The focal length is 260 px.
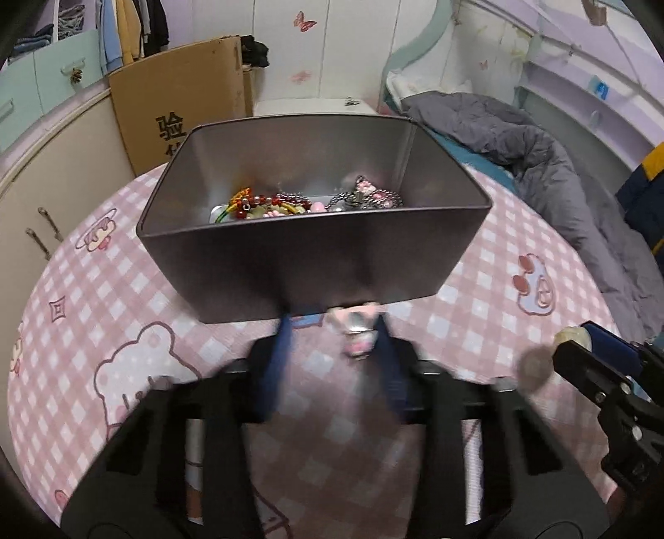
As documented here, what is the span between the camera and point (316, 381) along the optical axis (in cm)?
10.9

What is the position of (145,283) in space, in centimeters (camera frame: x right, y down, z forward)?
(-12.0, 1.7, 13.0)

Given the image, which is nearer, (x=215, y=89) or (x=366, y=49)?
(x=215, y=89)

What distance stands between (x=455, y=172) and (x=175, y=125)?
0.891 meters

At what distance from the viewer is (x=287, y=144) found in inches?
5.83

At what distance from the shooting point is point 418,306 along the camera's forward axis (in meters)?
0.137

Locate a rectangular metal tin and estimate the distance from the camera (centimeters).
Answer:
(315,257), 9.4 centimeters

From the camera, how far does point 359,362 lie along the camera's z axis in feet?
0.379

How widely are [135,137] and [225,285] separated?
3.098ft

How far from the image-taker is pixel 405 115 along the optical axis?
3.718ft

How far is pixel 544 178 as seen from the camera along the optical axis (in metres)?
0.617

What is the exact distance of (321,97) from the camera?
130.9 cm

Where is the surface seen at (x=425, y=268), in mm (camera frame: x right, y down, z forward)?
(43, 6, 116)

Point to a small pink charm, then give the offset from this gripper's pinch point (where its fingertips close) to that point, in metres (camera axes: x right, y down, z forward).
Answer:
(358, 331), offset (0.012, 0.002, -0.008)

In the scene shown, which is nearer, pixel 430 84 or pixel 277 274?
pixel 277 274

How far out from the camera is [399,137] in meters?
0.156

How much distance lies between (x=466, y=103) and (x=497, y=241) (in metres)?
1.330

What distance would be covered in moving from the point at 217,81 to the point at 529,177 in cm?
113.2

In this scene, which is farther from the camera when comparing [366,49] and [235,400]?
[366,49]
